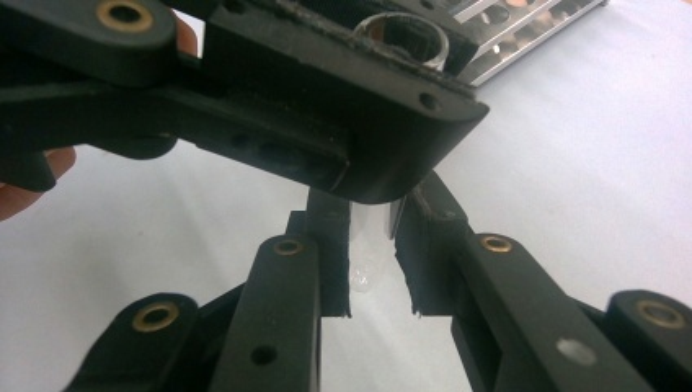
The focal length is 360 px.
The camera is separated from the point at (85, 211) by 20.1 cm.
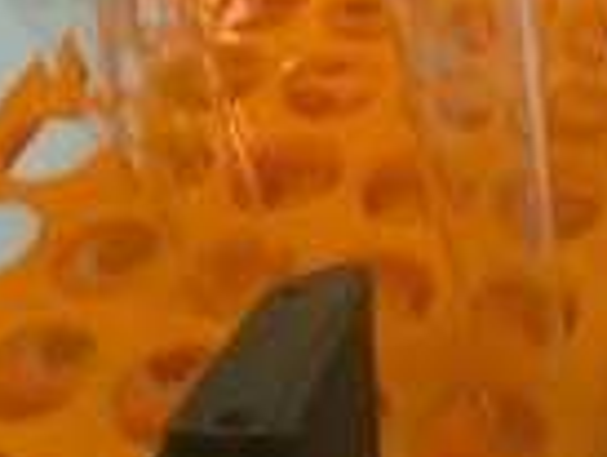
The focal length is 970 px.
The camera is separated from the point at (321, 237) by 15.8 cm.
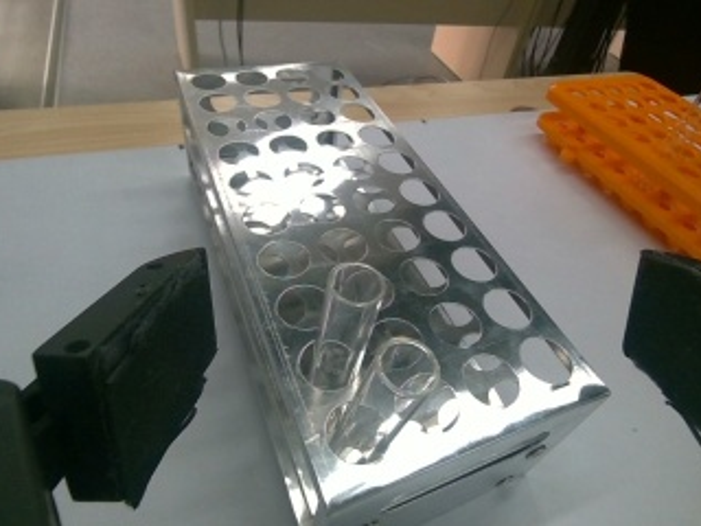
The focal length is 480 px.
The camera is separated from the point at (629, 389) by 24.4 cm.
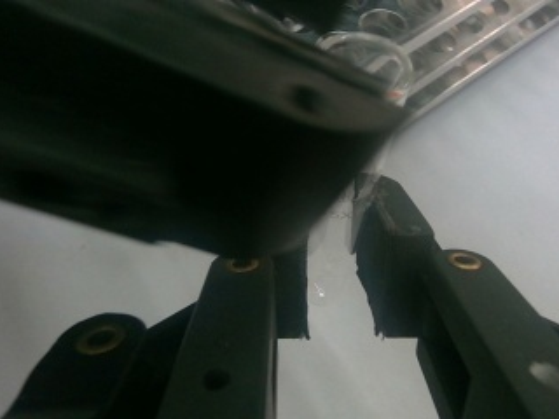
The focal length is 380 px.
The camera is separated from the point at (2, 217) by 20.5 cm.
